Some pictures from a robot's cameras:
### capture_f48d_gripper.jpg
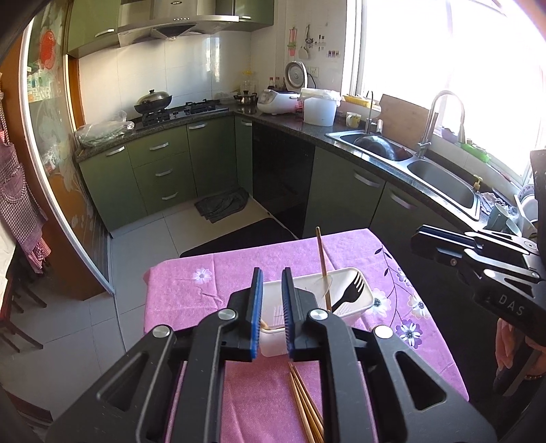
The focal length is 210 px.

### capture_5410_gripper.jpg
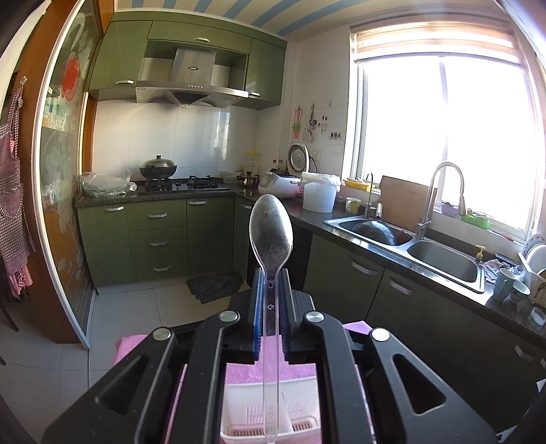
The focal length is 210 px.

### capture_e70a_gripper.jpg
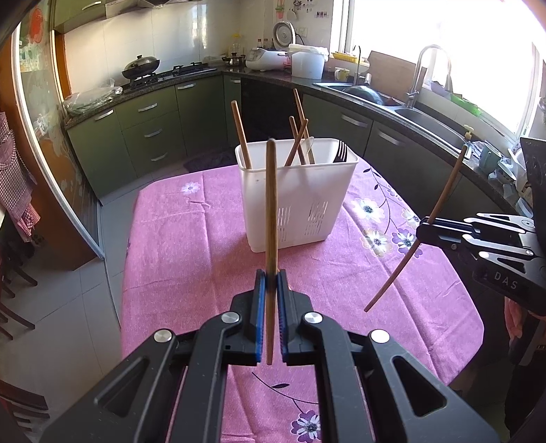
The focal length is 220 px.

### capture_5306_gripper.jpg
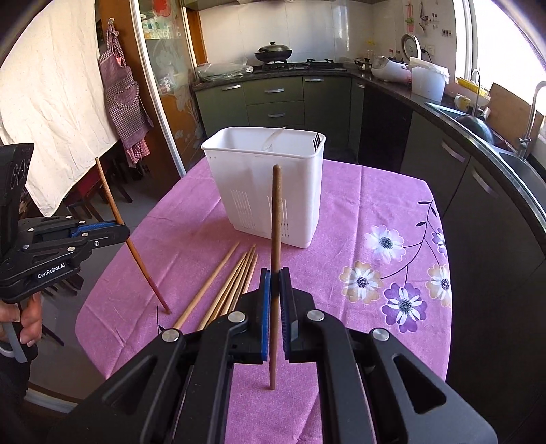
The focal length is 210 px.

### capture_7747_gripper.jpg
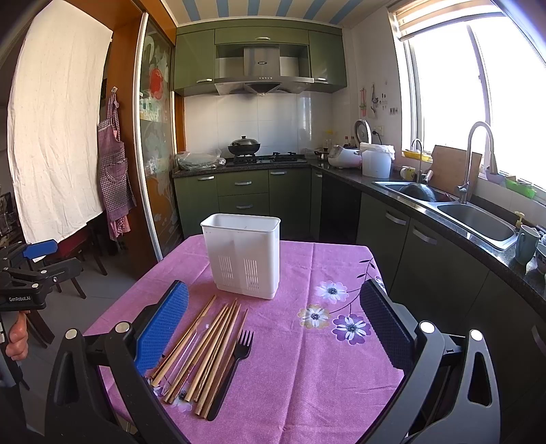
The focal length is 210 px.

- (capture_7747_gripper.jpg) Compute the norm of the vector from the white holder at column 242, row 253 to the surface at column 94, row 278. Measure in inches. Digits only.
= 81.2
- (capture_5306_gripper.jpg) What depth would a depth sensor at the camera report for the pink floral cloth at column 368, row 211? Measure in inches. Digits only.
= 13.6
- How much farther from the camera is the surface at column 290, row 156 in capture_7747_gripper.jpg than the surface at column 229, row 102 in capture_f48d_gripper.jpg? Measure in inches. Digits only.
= 12.0
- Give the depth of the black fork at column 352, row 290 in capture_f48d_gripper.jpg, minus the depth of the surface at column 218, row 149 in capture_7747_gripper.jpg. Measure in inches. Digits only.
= -76.4
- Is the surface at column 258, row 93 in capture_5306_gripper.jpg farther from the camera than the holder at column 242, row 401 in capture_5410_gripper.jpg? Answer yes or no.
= Yes.
